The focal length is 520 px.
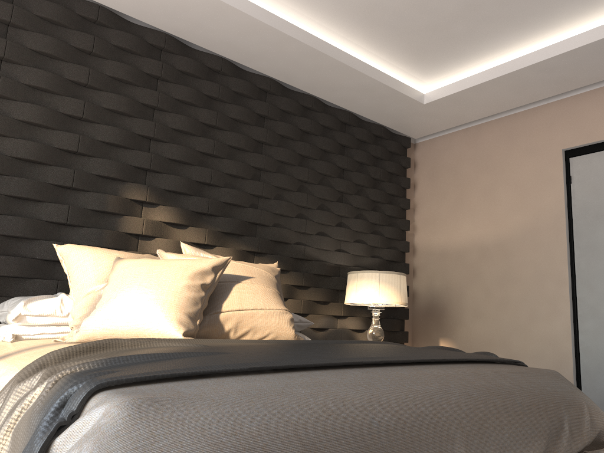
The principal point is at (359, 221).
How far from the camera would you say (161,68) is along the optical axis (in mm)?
3226

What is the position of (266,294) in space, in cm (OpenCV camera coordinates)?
(-42, 33, 237)

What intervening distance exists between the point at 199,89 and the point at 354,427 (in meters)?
2.84

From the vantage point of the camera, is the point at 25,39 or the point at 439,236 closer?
the point at 25,39

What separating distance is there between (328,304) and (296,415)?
2901mm

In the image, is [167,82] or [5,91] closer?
[5,91]

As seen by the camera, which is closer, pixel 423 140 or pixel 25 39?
pixel 25 39

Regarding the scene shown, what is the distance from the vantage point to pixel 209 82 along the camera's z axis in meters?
3.47

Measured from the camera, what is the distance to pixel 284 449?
3.28 feet

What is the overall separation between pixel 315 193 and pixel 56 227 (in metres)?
1.81

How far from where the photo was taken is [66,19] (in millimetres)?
2873

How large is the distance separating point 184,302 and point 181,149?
1.54 metres

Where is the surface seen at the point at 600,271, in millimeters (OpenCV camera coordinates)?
(1699, 353, 3647)

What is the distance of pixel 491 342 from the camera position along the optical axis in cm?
412

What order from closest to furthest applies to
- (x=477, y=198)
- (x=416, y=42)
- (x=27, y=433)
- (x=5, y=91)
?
(x=27, y=433) → (x=5, y=91) → (x=416, y=42) → (x=477, y=198)

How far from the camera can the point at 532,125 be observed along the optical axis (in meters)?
4.17

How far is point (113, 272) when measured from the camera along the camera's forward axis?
7.01 feet

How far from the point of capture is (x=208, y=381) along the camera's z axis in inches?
45.5

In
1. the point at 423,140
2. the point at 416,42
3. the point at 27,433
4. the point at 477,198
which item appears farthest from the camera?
the point at 423,140

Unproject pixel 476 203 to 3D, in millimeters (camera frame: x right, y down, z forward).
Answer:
(1008, -150, 4439)

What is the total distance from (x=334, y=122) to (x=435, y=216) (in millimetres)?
1287

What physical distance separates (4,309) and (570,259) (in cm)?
348

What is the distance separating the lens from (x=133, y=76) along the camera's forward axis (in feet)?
10.2
